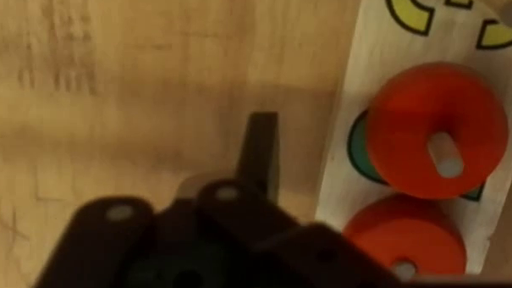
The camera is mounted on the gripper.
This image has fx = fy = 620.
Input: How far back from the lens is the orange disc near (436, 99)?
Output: 16.2 cm
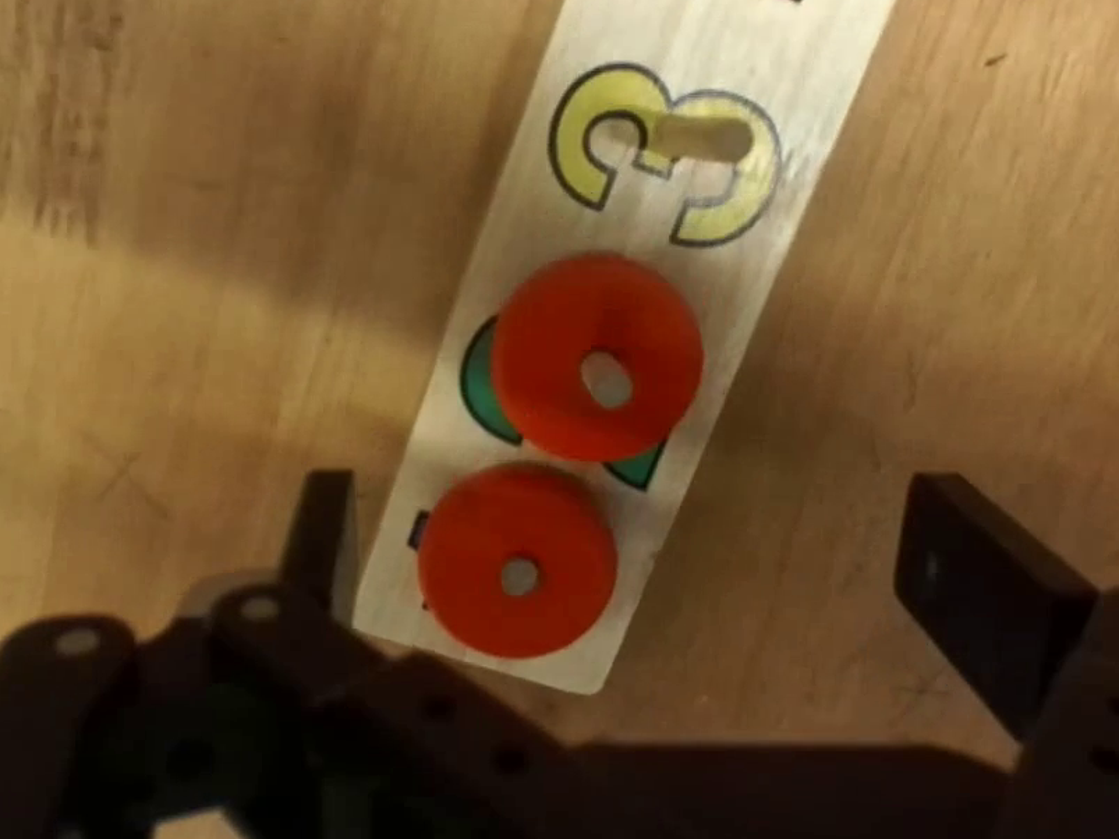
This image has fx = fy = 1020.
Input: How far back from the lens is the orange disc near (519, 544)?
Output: 18.7 cm
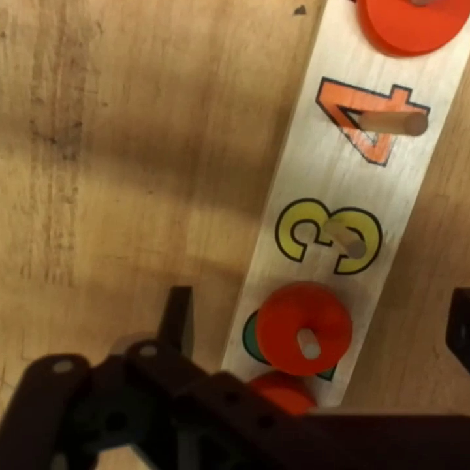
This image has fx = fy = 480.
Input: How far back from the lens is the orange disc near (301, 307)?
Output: 18.2 cm
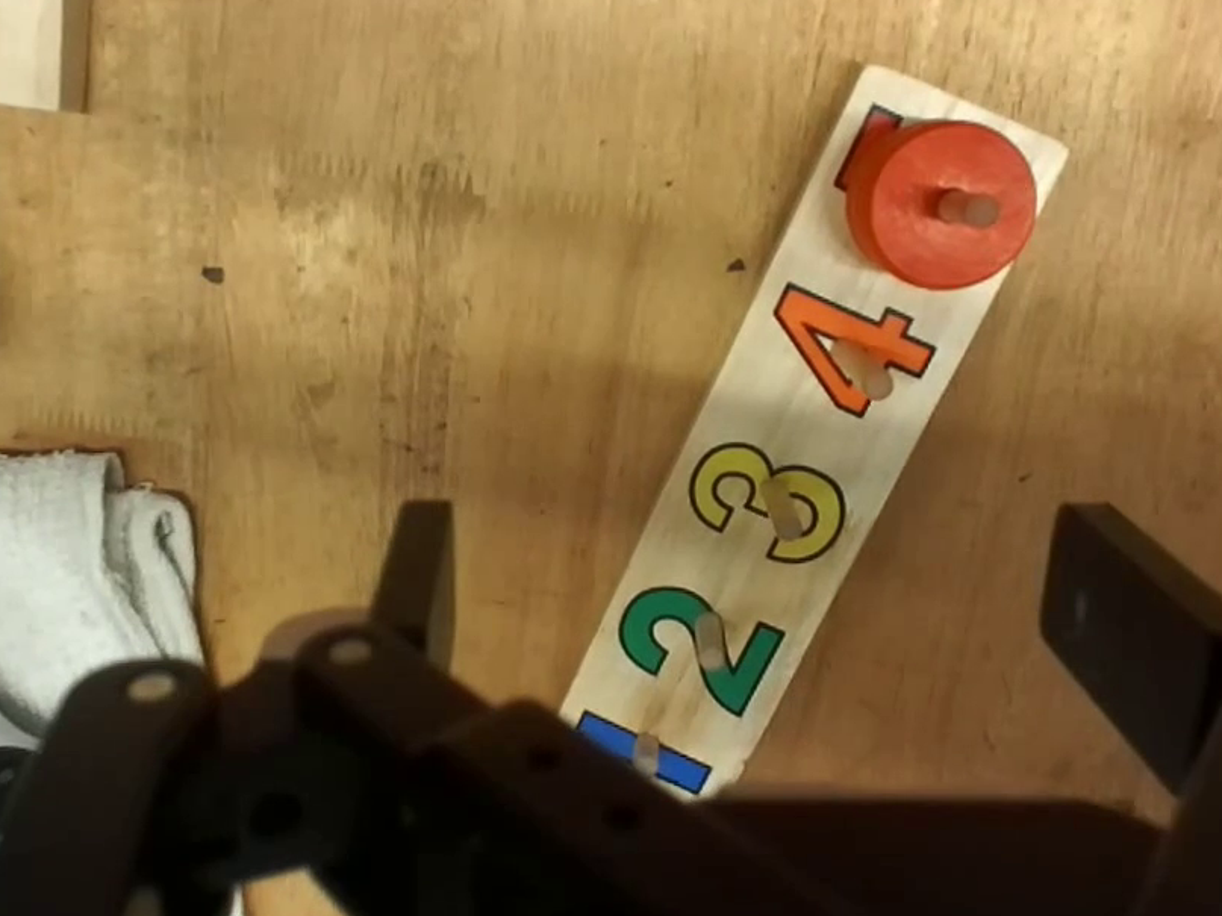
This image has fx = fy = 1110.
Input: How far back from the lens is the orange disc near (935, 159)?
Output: 24.6 cm
